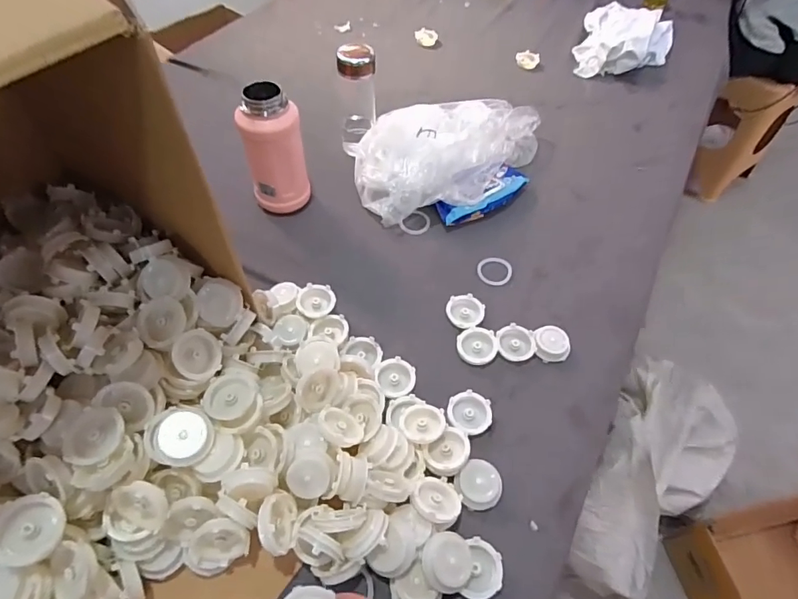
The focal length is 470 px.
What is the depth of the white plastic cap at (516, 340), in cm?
69.6
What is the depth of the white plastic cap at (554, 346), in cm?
69.7
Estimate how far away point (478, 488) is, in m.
0.56
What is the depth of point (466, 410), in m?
0.62
